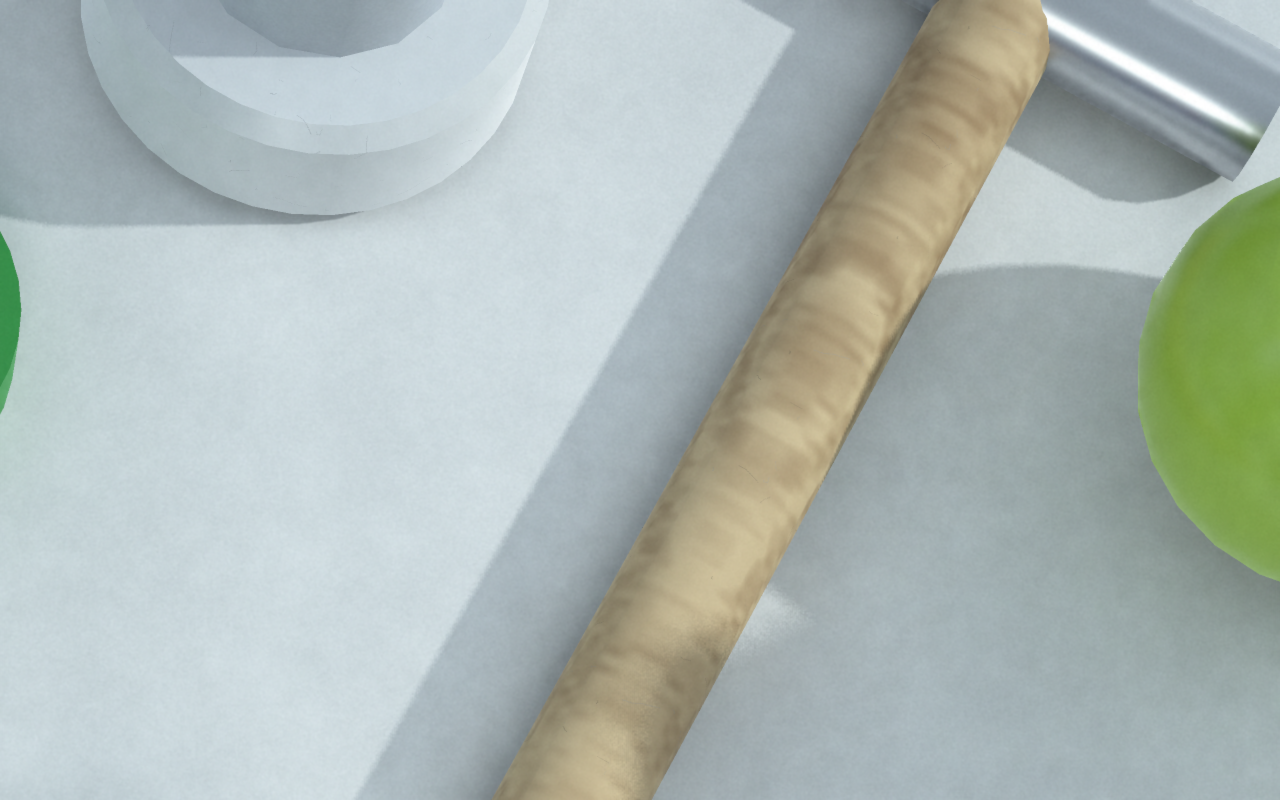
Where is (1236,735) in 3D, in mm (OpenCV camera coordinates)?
(112, 63, 875)

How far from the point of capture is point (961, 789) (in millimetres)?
861

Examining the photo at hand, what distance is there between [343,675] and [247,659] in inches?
0.69

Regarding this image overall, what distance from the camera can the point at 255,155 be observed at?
2.805ft

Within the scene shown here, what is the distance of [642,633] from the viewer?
834 mm

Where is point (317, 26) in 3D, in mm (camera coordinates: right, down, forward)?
(-58, -67, 844)

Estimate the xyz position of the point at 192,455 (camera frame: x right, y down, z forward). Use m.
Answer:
(-0.082, 0.010, 0.858)

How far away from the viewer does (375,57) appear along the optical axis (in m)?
0.856

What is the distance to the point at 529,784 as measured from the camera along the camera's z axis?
0.822 m

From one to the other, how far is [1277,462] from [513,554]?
141 mm

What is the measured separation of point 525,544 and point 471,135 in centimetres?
7.7

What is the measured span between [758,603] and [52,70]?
6.56 inches

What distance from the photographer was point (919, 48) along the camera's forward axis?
0.895 meters

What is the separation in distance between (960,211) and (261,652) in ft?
0.515

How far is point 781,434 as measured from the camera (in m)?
0.853

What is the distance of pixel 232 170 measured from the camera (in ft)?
2.833

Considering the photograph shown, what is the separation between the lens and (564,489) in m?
0.869

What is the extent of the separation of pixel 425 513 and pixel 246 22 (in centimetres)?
9.6

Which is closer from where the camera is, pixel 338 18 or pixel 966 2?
pixel 338 18
